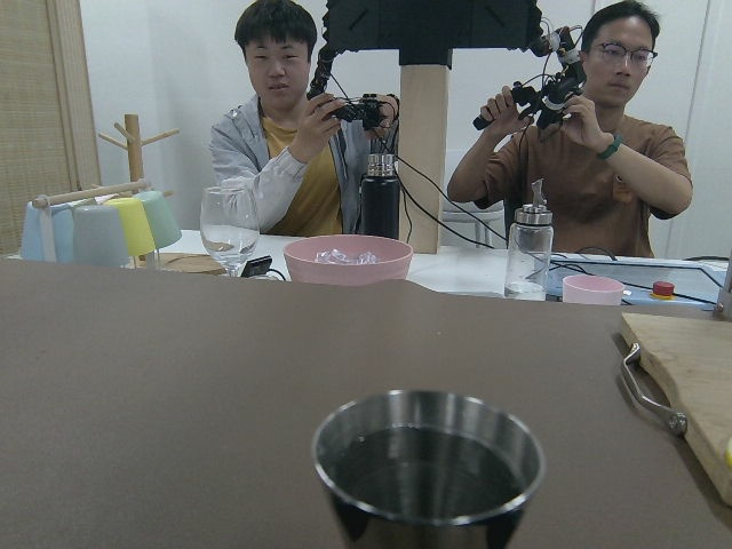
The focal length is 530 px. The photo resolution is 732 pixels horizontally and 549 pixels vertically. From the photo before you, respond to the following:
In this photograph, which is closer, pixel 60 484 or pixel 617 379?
pixel 60 484

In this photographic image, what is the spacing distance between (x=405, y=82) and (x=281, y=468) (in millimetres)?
970

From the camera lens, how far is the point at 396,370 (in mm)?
401

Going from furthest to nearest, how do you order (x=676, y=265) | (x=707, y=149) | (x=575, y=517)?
1. (x=707, y=149)
2. (x=676, y=265)
3. (x=575, y=517)

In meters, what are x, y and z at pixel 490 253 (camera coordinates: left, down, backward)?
(-0.279, -0.055, -1.204)

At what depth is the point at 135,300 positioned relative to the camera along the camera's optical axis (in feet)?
1.781

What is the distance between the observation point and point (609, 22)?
4.317ft

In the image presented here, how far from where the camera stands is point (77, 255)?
74.7 centimetres

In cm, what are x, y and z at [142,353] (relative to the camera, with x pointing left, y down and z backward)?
(17.7, 6.1, -42.1)

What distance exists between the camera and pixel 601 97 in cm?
136.2

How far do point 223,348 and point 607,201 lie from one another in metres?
1.250

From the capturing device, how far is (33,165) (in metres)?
1.717

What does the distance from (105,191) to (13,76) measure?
3.674ft

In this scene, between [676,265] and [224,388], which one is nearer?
[224,388]

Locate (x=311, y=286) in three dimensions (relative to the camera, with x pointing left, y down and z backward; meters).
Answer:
(0.062, 0.010, -0.598)

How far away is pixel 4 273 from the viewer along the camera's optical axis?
0.625 m

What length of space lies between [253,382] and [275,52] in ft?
3.398

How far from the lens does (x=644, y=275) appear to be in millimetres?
923

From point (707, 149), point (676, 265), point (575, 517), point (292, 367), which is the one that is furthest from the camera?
point (707, 149)

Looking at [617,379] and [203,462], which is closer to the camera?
[203,462]

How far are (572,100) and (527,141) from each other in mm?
285

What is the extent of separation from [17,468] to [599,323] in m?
0.462

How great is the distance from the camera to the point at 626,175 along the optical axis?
1.285 metres
